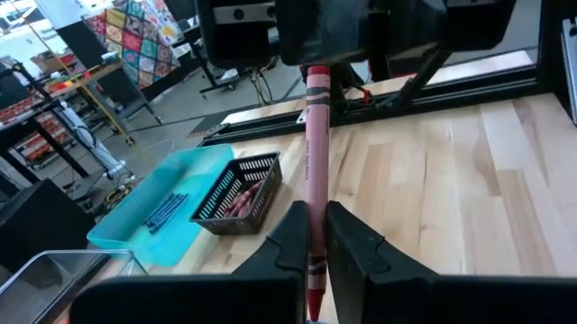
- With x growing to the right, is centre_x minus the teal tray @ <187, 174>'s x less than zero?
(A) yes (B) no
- B
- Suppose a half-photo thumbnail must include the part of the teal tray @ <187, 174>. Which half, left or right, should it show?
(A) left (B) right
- A
